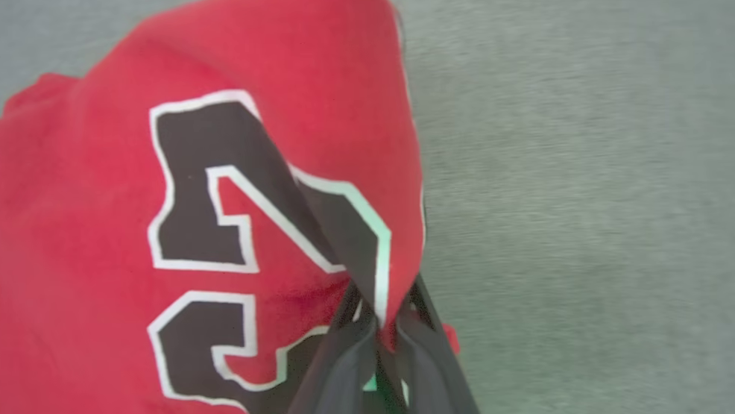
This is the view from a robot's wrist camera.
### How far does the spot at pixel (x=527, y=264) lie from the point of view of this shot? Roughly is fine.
About 156 mm

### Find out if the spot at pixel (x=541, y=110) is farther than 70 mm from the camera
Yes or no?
Yes

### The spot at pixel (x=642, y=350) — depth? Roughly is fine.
About 144 mm

